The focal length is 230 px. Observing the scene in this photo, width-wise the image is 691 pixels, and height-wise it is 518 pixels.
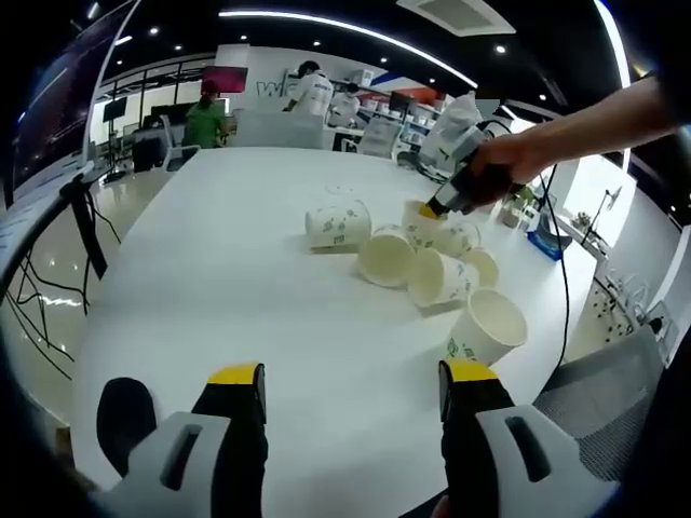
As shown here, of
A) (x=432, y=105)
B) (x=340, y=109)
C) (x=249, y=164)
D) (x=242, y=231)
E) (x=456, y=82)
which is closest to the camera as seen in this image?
(x=242, y=231)

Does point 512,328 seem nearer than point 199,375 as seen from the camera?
No

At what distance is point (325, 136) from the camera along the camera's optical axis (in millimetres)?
2500

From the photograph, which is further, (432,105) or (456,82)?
(432,105)

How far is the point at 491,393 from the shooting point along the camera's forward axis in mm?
65

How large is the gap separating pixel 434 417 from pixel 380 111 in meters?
5.575

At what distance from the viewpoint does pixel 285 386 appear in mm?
172

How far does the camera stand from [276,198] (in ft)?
1.571

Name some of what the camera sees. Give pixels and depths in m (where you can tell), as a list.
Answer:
- cable stand (81,216)
- white table (216,270): 0.266 m
- upright cup (486,327)

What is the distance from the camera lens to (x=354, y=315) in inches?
10.10

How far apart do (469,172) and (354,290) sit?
0.225 meters

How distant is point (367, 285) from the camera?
11.94 inches

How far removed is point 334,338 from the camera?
0.226 m

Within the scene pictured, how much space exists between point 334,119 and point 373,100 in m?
1.730

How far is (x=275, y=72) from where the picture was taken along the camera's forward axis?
3.206 metres

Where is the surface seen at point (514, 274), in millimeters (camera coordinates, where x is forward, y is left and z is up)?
(418, -366, -36)

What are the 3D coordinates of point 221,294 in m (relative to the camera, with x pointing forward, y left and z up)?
(0.237, 0.153, -0.042)

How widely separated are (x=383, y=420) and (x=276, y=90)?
16.500ft
